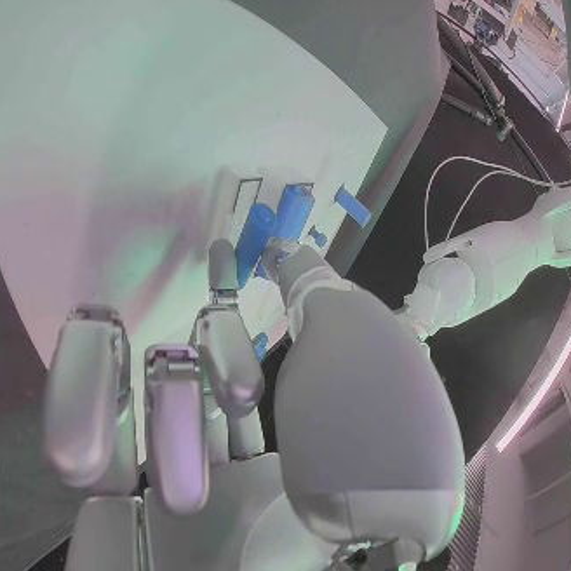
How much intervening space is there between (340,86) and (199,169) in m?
0.13

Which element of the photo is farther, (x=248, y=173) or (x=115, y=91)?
(x=248, y=173)

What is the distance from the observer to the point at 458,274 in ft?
1.05

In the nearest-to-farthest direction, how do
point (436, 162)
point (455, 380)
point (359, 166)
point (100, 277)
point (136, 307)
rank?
point (100, 277) < point (136, 307) < point (359, 166) < point (436, 162) < point (455, 380)

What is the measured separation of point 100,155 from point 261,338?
0.31 metres

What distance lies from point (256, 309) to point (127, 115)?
232 mm

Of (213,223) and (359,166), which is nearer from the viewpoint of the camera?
(213,223)

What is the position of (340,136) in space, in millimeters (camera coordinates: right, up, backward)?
(53, 115, -209)

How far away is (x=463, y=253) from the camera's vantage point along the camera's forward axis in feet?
1.09

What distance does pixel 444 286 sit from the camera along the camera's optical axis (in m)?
0.33

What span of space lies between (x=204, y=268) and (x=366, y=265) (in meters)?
0.73

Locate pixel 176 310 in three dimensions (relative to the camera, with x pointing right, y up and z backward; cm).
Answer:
(-7.8, -1.3, -15.7)

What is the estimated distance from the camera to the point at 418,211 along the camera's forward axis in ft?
2.20

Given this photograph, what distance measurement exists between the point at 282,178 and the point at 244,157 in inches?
1.88

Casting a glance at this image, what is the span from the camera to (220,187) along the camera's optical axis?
0.13 metres

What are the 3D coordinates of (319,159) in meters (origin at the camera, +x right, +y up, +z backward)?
(0.031, 0.091, -0.202)

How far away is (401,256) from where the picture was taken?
2.411 ft

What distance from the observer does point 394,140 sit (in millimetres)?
369

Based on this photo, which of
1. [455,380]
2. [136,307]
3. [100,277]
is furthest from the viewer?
[455,380]

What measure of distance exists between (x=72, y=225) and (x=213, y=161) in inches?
2.88

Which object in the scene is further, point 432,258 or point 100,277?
point 432,258

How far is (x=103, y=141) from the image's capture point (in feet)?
0.21

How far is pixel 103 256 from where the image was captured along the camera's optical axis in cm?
8.8
